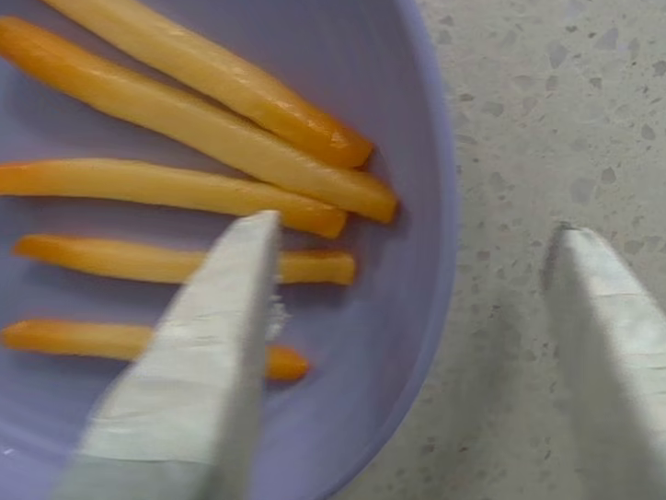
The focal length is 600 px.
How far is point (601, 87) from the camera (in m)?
0.12
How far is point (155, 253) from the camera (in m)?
0.16
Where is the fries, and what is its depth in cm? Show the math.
Pixel: (178, 124)
Endpoints: (181, 143), (200, 99)
Size in pixels = √((200 - 181)² + (143 - 99)²) = 48 px
True size ≈ 1.1 cm
Depth = focal length · true size / size in pixels = 600 · 1.1 / 48 = 13.8 cm
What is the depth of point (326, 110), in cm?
13.7
